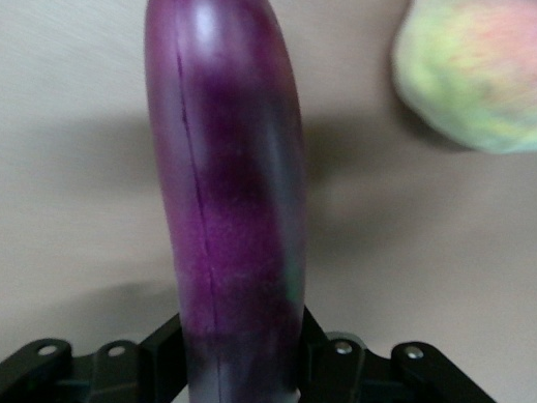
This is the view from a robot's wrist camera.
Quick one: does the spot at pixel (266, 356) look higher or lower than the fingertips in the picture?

lower

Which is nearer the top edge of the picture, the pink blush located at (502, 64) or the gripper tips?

the pink blush located at (502, 64)

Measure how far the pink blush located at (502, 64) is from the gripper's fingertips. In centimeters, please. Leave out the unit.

12.9

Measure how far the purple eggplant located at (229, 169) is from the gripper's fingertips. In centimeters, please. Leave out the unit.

9.8

